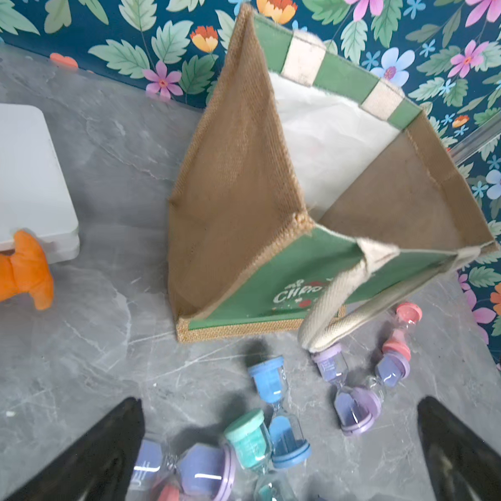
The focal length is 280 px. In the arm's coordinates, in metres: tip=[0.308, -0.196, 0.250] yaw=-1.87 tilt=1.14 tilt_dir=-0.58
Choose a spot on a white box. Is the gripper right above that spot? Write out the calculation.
White box: at (11, 174)
Spot straight below the gripper: (157, 439)
Gap right in the picture ≈ -0.177 m
Gap up in the picture ≈ 0.180 m
Picture right, in the arm's axes = (cos(yaw), sin(yaw)) = (cos(-1.87), sin(-1.87)) = (-0.295, -0.956)
Picture up, in the arm's axes = (-sin(yaw), cos(yaw)) = (0.956, -0.295)
Move = gap right × picture right + gap up × picture up = -0.177 × (-0.295, -0.956) + 0.180 × (0.956, -0.295) = (0.224, 0.116) m
New position = tip + move = (0.308, -0.196) + (0.224, 0.116) = (0.532, -0.080) m
Distance to move = √(0.224² + 0.116²) = 0.252 m
Lined up (within 0.02 m)? 0.252 ≥ 0.02, so no
